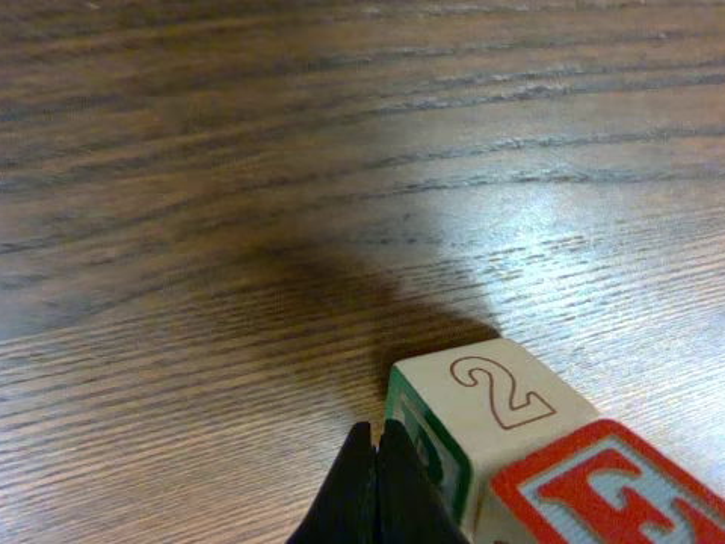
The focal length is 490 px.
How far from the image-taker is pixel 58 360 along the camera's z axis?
8.0cm

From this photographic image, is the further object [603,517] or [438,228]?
[438,228]

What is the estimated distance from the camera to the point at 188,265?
80mm

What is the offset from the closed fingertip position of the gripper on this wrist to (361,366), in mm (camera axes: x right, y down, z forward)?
(-3, -15, 6)

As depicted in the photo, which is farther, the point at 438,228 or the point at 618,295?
the point at 618,295

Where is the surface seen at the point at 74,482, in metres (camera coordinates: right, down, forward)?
(-0.052, 0.038, 0.089)

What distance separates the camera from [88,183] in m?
0.071

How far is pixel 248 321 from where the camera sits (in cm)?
8.8

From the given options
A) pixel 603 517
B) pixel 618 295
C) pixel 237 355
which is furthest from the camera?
pixel 618 295

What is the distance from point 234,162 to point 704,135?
0.340ft

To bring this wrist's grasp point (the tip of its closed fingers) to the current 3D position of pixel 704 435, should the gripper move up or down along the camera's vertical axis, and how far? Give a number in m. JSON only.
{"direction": "down", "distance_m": 0.024}

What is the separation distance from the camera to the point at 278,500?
10.8cm

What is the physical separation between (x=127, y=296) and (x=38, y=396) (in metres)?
0.022

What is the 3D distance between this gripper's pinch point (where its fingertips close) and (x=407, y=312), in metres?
0.027

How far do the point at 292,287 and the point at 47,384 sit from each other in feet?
0.138

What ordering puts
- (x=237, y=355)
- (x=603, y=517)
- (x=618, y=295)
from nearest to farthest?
(x=603, y=517) → (x=237, y=355) → (x=618, y=295)

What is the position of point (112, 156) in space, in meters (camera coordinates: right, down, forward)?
(-0.035, -0.016, 0.070)

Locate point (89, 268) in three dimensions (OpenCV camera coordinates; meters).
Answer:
(-0.041, -0.001, 0.075)

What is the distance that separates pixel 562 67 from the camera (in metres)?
0.089

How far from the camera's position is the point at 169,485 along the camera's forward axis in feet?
0.318

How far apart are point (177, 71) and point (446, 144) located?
0.045 metres

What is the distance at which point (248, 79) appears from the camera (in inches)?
2.84

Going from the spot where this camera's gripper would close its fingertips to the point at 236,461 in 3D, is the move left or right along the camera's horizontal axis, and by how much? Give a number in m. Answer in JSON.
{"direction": "left", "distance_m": 0.028}

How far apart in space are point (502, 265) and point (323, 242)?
4.0cm

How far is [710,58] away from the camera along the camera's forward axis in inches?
3.92

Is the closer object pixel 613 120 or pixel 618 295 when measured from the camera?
pixel 613 120
